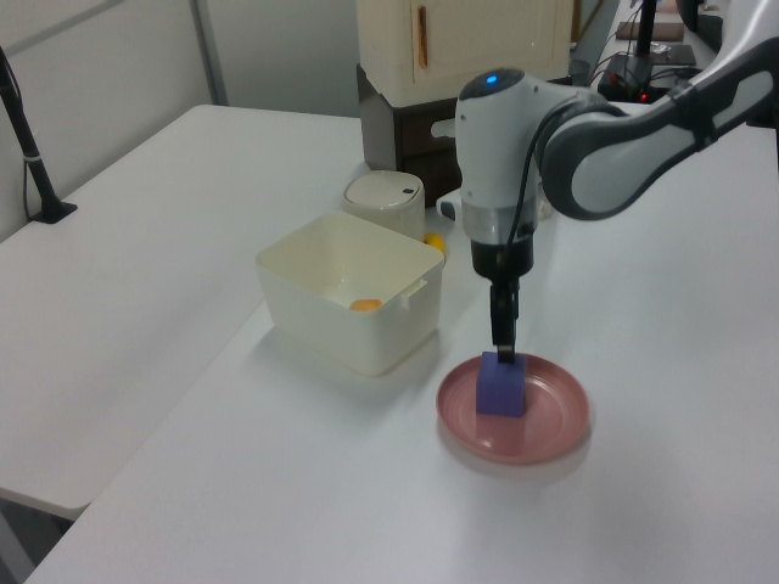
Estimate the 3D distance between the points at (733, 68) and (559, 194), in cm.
19.2
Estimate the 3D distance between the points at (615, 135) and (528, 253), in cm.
20.7
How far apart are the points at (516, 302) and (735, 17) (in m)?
0.380
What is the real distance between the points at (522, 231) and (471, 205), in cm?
6.6
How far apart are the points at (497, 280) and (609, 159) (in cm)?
22.6
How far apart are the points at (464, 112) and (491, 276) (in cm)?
20.3
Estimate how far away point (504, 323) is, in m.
0.873
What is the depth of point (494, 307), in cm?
86.6
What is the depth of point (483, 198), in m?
0.818
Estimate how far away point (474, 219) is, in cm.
84.1
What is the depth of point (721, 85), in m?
0.689
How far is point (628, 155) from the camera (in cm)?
70.2
